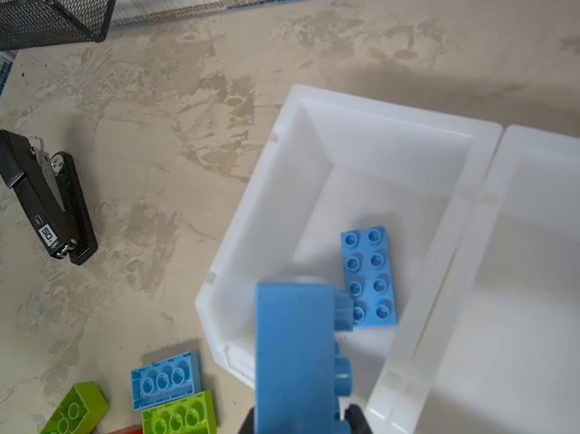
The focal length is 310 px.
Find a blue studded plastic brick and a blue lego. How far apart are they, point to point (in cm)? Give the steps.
Blue studded plastic brick: pixel (364, 243), depth ≈ 21.1 cm
Blue lego: pixel (303, 374), depth ≈ 7.6 cm
Difference in the image plane ≈ 5.5 cm
Depth difference = 21.1 - 7.6 = 13.5 cm
Distance = √(difference in the image plane² + depth difference²) = √(5.5² + 13.5²) = 14.6 cm
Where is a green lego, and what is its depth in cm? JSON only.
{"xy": [81, 410], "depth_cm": 27.2}
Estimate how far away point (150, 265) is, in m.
0.30
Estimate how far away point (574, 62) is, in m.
0.21
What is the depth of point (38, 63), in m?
0.46
